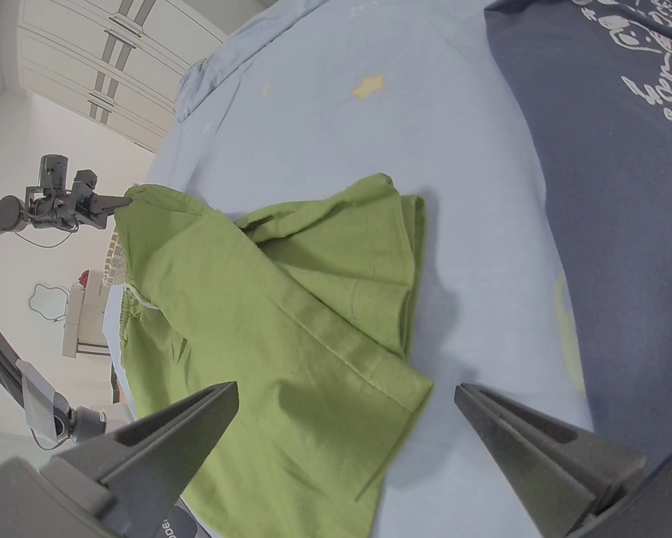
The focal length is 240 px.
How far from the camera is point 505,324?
3.27 inches

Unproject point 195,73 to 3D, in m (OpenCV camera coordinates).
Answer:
(-0.624, -0.857, 0.776)

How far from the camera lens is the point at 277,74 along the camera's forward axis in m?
0.316

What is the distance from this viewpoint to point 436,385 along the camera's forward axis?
0.304ft

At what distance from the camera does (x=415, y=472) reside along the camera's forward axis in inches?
3.34

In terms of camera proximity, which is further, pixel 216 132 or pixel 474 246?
pixel 216 132

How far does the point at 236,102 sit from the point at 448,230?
0.484 m

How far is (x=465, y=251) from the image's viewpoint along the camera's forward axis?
0.330 ft

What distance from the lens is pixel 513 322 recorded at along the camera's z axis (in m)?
0.081

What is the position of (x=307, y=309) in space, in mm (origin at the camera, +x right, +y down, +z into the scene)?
(-13, 19, 109)

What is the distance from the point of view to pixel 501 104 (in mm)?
104

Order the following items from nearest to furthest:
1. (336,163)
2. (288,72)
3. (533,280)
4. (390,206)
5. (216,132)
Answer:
(533,280)
(390,206)
(336,163)
(288,72)
(216,132)

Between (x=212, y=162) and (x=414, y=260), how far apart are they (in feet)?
1.220

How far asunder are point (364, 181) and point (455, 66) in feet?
0.420

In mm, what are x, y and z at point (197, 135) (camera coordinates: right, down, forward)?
(-339, -326, 491)

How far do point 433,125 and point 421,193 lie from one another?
51 mm

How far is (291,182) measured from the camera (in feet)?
0.634

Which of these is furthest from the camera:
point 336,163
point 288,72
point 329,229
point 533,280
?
point 288,72

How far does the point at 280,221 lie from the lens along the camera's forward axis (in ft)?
0.507

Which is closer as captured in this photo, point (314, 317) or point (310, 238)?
point (314, 317)

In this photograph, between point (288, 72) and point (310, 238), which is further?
point (288, 72)

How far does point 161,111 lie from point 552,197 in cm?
219.2

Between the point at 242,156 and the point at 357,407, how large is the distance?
29.7 cm
